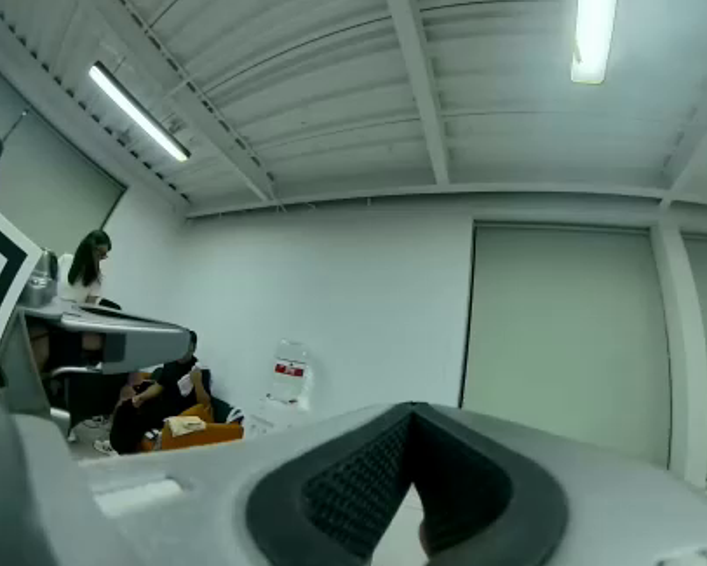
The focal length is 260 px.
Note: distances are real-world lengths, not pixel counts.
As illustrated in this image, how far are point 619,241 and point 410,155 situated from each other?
6.050 ft

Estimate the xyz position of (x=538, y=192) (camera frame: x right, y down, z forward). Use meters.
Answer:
(1.454, -0.742, 1.699)

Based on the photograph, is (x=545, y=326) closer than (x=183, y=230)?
Yes

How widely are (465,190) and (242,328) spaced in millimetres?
2230

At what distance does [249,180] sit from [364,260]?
4.575 feet

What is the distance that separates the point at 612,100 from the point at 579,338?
1.602 metres

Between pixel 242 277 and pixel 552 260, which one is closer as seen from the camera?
pixel 552 260

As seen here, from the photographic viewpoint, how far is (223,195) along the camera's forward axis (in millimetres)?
3138

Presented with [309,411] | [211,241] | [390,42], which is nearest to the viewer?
[390,42]

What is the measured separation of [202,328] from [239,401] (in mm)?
917

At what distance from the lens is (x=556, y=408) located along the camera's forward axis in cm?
125.2

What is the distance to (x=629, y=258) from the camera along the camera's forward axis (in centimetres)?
131.9

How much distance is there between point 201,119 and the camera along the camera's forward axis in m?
1.893

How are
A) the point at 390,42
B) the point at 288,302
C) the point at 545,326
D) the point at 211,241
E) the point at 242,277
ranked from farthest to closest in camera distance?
the point at 211,241 → the point at 242,277 → the point at 288,302 → the point at 545,326 → the point at 390,42

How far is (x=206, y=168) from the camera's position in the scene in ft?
8.801

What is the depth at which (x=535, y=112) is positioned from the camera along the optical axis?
1.232 m

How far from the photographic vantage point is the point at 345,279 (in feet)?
6.894

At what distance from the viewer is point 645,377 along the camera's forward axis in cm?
102.4

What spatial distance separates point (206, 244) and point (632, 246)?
171.23 inches

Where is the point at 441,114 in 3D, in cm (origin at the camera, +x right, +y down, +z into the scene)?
(54.0, -113.7, 150.0)

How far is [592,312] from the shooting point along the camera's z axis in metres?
1.343

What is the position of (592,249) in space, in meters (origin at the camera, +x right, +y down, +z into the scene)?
(1.802, -0.255, 1.478)
